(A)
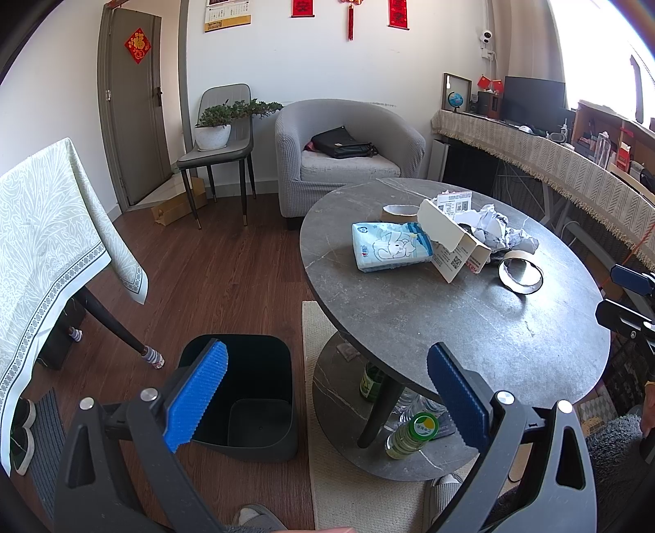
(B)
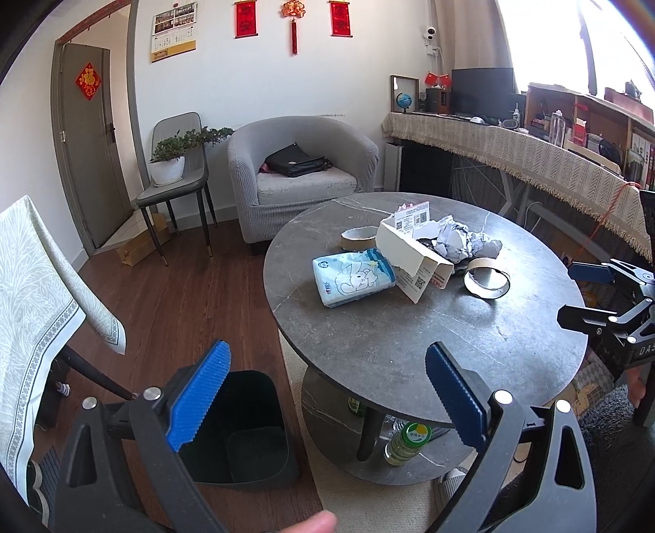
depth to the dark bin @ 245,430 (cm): 57.0
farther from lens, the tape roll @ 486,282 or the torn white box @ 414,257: tape roll
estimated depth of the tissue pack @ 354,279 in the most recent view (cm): 23.9
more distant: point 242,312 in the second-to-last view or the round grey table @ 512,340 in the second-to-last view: point 242,312 in the second-to-last view
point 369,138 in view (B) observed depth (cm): 162.1
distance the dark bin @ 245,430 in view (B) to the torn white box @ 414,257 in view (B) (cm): 64.2
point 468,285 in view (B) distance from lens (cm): 25.1
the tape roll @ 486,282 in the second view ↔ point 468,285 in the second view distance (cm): 4.1
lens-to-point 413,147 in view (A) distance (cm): 101.4
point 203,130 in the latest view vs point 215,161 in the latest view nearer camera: point 203,130 in the latest view
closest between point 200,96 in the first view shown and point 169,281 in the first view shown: point 169,281 in the first view shown
